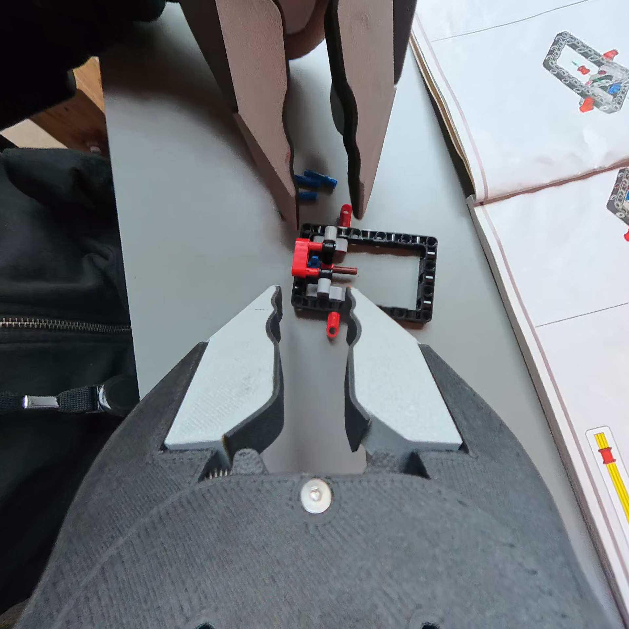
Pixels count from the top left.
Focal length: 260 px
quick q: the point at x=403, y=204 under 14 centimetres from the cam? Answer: No.
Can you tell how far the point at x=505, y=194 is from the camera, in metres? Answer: 0.169 metres.
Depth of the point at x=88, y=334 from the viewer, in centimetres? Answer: 19.7 centimetres.
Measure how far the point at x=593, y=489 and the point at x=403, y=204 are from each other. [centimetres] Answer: 20.0 centimetres.
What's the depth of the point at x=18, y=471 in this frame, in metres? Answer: 0.149 metres.
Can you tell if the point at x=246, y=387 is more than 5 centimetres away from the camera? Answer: Yes.
